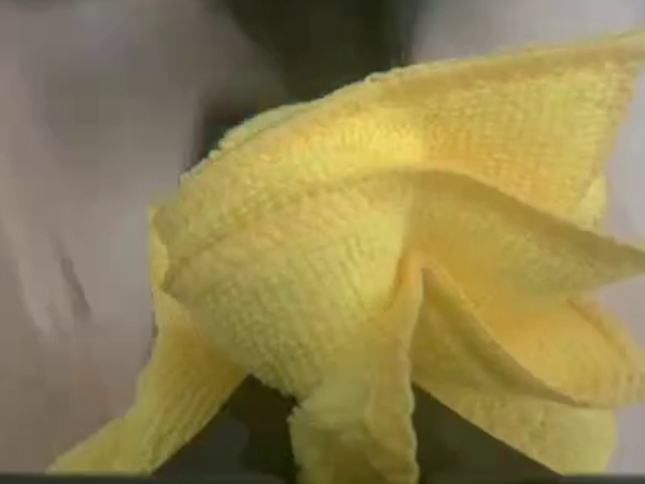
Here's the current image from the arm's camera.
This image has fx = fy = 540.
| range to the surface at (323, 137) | 9 centimeters |
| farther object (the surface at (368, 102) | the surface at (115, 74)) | the surface at (115, 74) |
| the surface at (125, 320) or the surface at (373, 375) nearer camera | the surface at (373, 375) |
